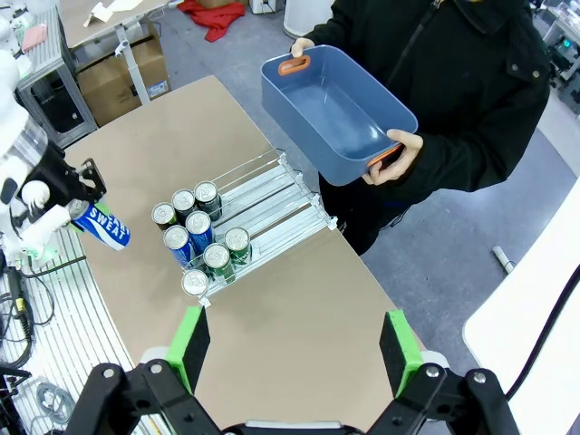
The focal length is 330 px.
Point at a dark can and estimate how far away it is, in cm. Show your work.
Location: (208, 198)
Edge pixels: (197, 205), (220, 197)
Size in the image = sqrt((220 - 197)^2 + (205 - 197)^2) = 24 px
True size: about 5.4 cm
Depth = focal length * true size / size in the image = 330 * 5.4 / 24 = 74.3 cm
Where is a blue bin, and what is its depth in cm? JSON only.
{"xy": [329, 104], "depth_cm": 65.9}
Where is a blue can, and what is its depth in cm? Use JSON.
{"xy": [97, 221], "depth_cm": 46.9}
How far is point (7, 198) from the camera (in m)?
0.283
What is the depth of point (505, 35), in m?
0.438
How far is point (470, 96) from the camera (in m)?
0.541
